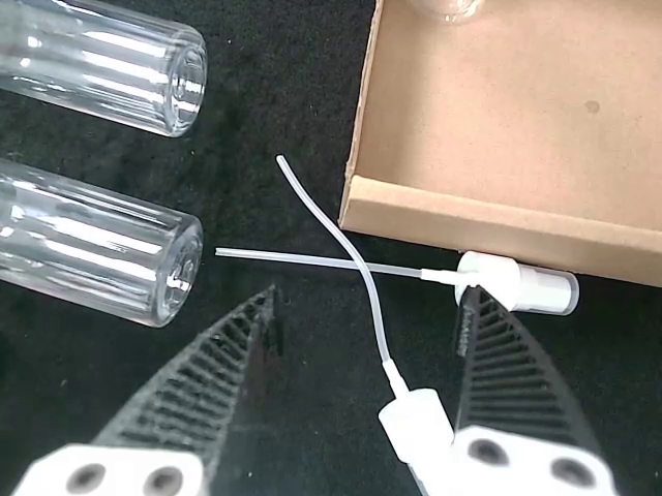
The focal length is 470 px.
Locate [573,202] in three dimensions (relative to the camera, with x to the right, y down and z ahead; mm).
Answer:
(104, -17, 199)

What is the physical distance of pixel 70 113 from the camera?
203 millimetres

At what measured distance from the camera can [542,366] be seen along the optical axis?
99 millimetres

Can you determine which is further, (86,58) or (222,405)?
(86,58)

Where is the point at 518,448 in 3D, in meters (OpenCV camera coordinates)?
(0.032, 0.034, 0.077)

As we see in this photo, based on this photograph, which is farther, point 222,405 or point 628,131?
point 628,131

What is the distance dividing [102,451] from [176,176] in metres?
0.138

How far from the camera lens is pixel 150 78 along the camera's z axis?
166 millimetres

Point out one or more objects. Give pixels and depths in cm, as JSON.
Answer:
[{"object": "cardboard box", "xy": [497, 222], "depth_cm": 14.4}]

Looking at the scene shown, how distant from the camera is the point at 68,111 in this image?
20.3 cm

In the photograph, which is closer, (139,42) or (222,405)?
(222,405)

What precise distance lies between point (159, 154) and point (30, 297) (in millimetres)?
76

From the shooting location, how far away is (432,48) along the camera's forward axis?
21.2 cm

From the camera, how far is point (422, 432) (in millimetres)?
162

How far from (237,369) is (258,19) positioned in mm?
171

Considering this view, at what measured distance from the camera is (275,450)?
17.9 cm

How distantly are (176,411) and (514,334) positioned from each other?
0.076m

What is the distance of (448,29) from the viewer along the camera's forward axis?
0.214 m
